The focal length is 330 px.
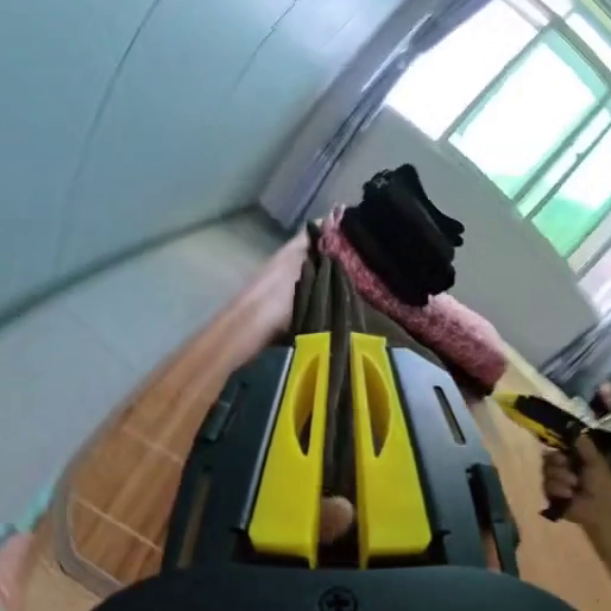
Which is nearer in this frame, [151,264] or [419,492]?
[419,492]

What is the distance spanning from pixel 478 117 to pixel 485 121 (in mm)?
60

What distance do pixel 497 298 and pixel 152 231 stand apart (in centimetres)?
224.8

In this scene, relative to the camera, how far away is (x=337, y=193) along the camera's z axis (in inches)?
89.86

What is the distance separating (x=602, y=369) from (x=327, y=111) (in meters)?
2.90

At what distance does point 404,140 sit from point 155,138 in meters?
1.64

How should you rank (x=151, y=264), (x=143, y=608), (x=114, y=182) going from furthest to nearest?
(x=151, y=264)
(x=114, y=182)
(x=143, y=608)

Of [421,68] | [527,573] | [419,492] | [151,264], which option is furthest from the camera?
[421,68]

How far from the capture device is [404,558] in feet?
0.18

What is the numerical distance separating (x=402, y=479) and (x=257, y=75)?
1.54m

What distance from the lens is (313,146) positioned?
7.188 ft

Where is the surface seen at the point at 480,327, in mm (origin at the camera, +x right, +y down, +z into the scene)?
(494, 54, 864)

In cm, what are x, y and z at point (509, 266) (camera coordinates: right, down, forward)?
(144.2, -30.7, 211.6)

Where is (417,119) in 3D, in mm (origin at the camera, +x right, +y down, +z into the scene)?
(741, -1299, 2053)

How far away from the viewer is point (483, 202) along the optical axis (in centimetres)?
202.1

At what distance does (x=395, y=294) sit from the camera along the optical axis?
27.56 inches

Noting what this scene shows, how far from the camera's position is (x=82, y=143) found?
28.63 inches

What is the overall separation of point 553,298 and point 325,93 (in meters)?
2.19

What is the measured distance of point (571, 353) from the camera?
2.14m

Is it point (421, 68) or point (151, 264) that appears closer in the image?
point (151, 264)

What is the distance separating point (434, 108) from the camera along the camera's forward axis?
199.6 cm

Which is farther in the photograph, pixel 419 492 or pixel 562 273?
pixel 562 273

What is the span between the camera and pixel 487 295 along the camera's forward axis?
2.22 metres
